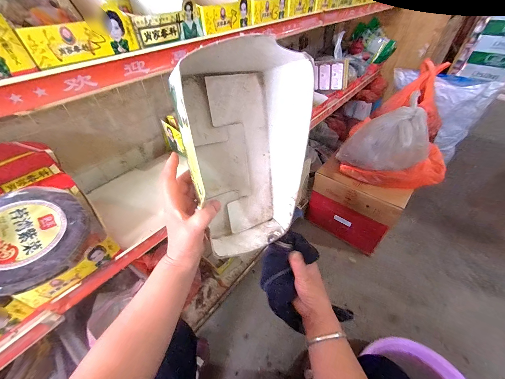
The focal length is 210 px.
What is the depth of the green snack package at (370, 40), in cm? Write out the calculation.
Opposite edges: (357, 24), (385, 60)
True size ≈ 26.9 cm
Apparent size = √((385 - 357)² + (60 - 24)²) = 46 px
Depth = focal length · true size / apparent size = 210 · 26.9 / 46 = 122.8 cm
